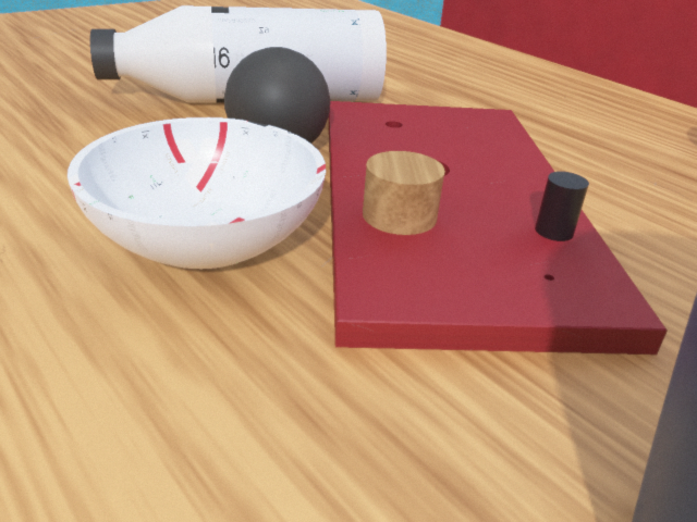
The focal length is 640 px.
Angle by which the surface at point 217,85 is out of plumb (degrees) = 21
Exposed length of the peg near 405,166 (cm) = 2.3
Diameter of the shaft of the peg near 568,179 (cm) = 1.7
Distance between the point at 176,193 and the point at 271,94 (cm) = 7.1
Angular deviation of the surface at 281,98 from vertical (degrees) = 25
